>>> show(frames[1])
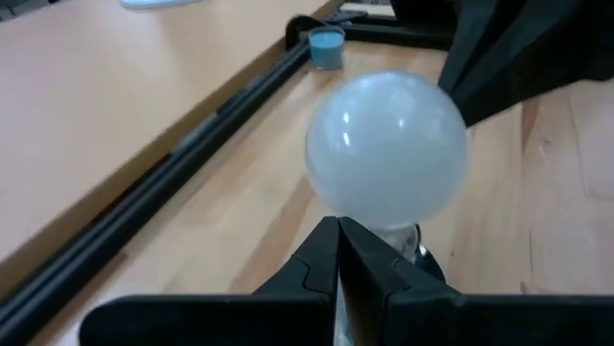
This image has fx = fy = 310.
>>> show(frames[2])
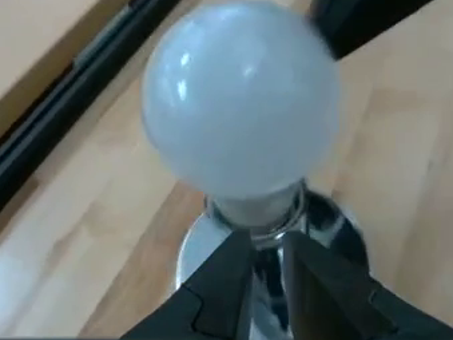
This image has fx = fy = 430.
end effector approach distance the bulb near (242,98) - 0.5 inches
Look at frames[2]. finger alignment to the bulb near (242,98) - Left 0.3 inches, up 1.4 inches
